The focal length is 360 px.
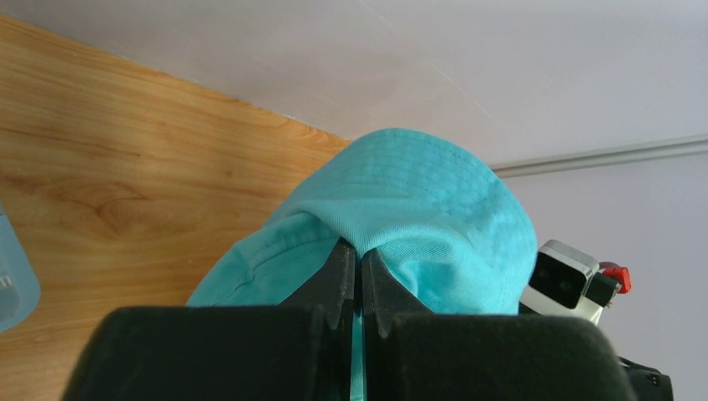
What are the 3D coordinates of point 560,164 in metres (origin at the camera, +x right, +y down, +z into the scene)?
(0.438, -0.087, 0.784)

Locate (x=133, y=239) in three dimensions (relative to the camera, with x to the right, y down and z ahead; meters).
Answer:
(-0.222, 0.034, 0.349)

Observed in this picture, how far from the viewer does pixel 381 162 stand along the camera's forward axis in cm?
16.4

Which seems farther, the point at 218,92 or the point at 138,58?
the point at 218,92

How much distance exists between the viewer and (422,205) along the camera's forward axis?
0.505ft

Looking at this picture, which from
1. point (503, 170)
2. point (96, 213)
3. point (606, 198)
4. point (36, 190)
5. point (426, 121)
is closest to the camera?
point (36, 190)

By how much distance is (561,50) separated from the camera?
36.0 cm

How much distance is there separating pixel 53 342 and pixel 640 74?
649mm

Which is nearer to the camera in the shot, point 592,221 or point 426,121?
point 426,121

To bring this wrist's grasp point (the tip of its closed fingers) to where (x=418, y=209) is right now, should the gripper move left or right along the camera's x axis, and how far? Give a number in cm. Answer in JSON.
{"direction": "right", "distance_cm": 2.5}

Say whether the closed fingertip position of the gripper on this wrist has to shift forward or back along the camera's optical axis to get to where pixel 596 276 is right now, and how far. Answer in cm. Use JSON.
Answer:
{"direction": "forward", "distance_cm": 11.8}

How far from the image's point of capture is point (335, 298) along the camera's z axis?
8.5cm

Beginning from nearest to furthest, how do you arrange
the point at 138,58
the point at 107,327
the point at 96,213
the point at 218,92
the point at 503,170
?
the point at 107,327, the point at 96,213, the point at 138,58, the point at 218,92, the point at 503,170

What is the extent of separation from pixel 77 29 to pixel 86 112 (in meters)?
0.07

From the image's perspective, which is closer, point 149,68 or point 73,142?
point 73,142

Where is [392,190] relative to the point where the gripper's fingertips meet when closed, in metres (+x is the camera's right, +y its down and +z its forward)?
(0.014, -0.024, 0.005)

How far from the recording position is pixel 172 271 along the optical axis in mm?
376

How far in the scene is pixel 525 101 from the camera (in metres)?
0.48

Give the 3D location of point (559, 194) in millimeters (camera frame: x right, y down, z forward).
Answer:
(440, -22, 790)

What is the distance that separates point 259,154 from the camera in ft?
1.58

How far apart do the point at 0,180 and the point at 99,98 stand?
104 mm

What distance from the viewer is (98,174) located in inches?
12.96

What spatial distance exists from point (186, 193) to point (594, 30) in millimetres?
438

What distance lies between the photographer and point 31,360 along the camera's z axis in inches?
11.13

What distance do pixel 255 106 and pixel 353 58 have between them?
0.579ft

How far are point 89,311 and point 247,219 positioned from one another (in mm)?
188

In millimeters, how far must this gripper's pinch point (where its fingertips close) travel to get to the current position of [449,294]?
43
